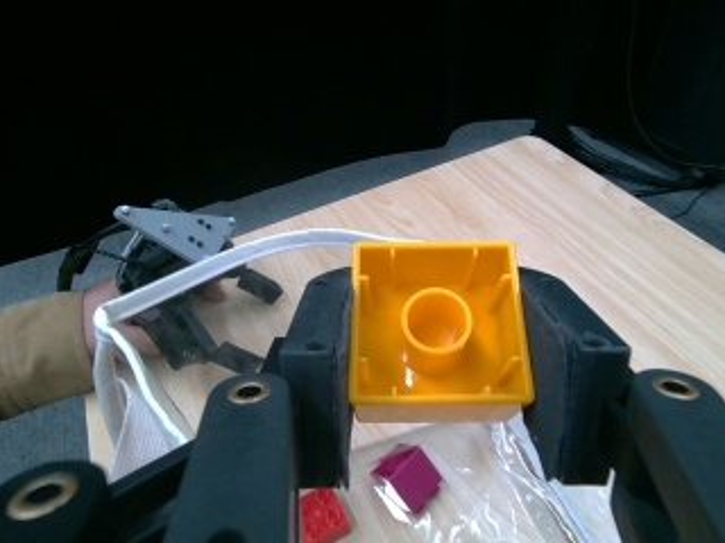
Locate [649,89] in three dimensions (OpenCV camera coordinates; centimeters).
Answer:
(86.3, -55.0, 142.8)

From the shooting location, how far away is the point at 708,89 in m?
1.318

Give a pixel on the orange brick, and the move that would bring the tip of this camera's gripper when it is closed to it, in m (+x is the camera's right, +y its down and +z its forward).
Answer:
(438, 326), offset (0.001, 0.005, -0.009)

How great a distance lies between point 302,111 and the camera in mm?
1373

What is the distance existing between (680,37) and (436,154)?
75.5 cm

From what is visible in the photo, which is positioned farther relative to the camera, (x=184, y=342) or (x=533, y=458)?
(x=184, y=342)

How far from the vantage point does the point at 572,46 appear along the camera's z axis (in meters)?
1.392

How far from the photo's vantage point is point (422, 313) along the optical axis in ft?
0.323

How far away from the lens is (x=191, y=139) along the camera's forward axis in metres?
1.315

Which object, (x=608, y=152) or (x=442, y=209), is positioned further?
(x=608, y=152)

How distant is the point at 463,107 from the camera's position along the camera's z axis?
61.41 inches

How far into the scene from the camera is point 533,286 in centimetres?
9.1

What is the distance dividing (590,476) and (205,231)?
1.134ft

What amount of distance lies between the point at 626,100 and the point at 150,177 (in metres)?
1.422

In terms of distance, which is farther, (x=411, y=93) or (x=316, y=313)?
(x=411, y=93)

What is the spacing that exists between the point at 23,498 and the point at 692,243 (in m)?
0.574

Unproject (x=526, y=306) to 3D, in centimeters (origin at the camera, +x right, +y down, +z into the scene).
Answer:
(3.0, 0.6, 8.9)

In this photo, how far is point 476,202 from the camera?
22.42 inches
